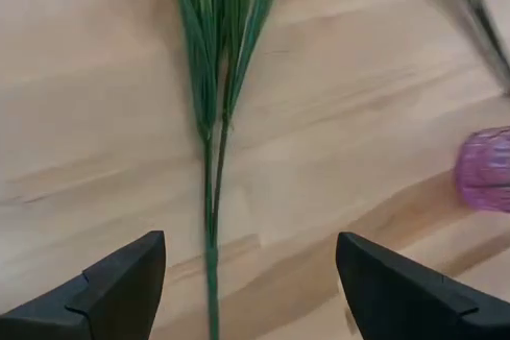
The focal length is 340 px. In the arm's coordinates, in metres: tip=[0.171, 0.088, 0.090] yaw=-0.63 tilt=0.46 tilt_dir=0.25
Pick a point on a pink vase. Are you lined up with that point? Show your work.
Pink vase: pixel (506, 165)
Where the gripper would land: (189, 220)
Offset right in the image ≈ 0.243 m
Offset up in the image ≈ 0.037 m
Image right, in the arm's axes = (cos(yaw), sin(yaw)) = (cos(-0.63), sin(-0.63)) = (0.808, -0.589)
Image up, in the arm's axes = (-sin(yaw), cos(yaw)) = (0.589, 0.808)
Move = offset right × image right + offset up × image up = 0.243 × (0.808, -0.589) + 0.037 × (0.589, 0.808) = (0.218, -0.113) m
Target = tip + move = (0.171, 0.088) + (0.218, -0.113) = (0.389, -0.025) m
Distance to move = √(0.218² + (-0.113)²) = 0.246 m
Lined up (within 0.02 m)? 0.246 ≥ 0.02, so no
